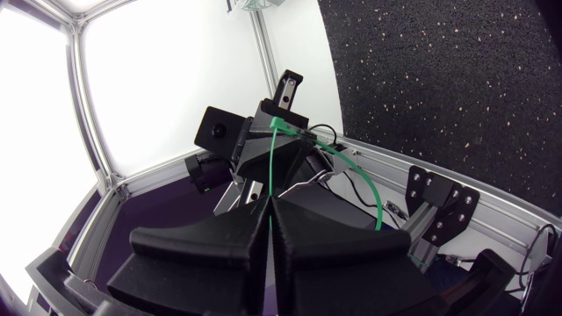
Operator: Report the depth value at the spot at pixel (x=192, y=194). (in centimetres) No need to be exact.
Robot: In camera coordinates, the spot at pixel (x=192, y=194) has a depth of 257 cm.
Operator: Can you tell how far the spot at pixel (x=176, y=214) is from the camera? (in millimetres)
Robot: In camera coordinates, the spot at pixel (x=176, y=214) has a depth of 2229 mm.
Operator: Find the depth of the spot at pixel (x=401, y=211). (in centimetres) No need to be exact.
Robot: The estimated depth of the spot at pixel (x=401, y=211) from the camera is 40 cm.
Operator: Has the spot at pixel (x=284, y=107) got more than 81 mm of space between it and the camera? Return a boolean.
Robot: true
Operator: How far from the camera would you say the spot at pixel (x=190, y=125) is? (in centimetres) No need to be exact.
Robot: The distance between the lens and the spot at pixel (x=190, y=125) is 71 cm.
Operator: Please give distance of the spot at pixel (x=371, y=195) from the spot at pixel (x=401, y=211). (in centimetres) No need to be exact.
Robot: A straight line from the spot at pixel (x=371, y=195) to the spot at pixel (x=401, y=211) would be 11 cm long.
